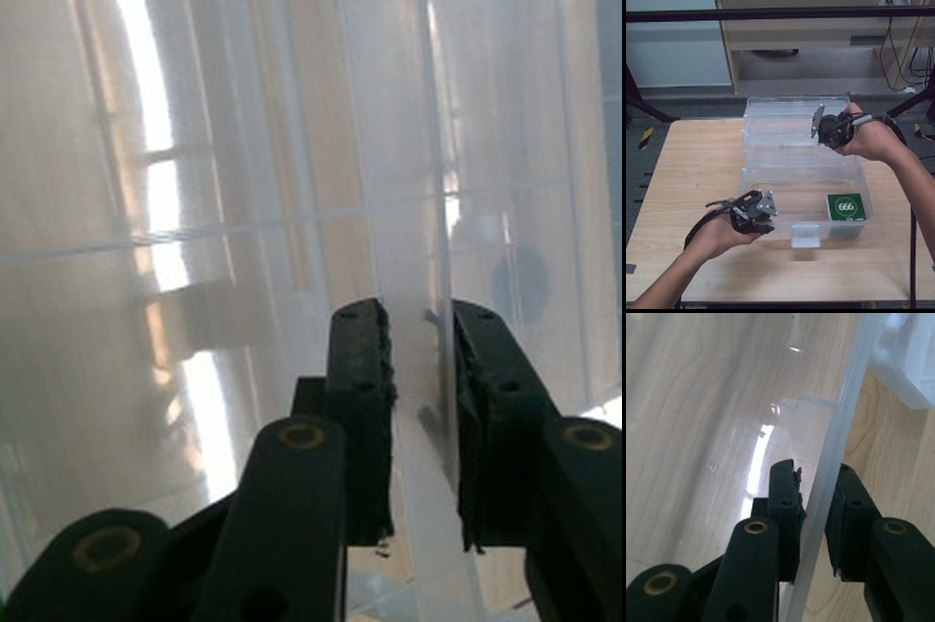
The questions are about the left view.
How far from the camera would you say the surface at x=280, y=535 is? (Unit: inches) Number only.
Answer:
2.2
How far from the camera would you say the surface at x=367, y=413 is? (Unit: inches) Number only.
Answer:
3.0
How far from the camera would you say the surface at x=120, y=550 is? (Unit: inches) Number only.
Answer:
2.3
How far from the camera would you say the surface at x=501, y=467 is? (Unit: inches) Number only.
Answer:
3.0
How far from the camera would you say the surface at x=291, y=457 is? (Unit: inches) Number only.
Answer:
2.7
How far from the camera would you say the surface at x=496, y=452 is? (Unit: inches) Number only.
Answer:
2.9
